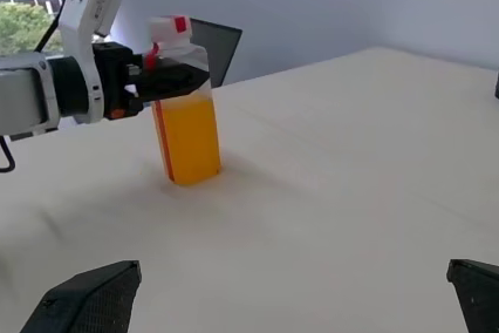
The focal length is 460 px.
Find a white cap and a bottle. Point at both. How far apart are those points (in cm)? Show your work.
White cap: pixel (166, 28), depth ≈ 38.3 cm
Bottle: pixel (185, 119), depth ≈ 42.4 cm
Difference in the image plane ≈ 6.7 cm
Depth difference = 42.4 − 38.3 = 4.1 cm
Straight-line distance = √(difference in the image plane² + depth difference²) = √(6.7² + 4.1²) = 7.9 cm
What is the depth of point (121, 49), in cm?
37.8
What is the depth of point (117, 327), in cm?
8.7
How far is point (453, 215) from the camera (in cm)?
36.3
